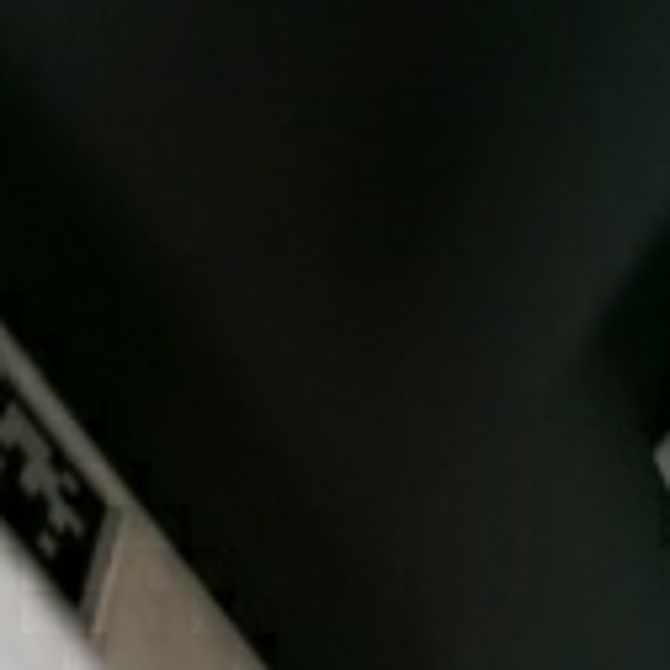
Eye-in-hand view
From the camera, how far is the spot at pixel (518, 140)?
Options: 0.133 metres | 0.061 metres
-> 0.133 metres
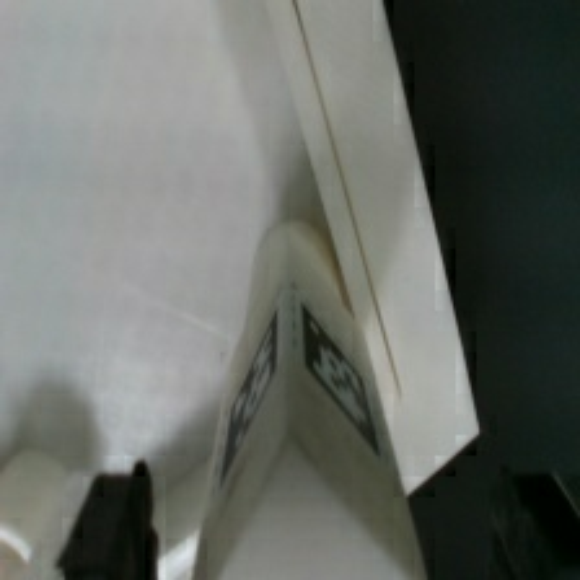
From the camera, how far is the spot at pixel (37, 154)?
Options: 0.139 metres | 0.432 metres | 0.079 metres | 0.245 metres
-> 0.139 metres
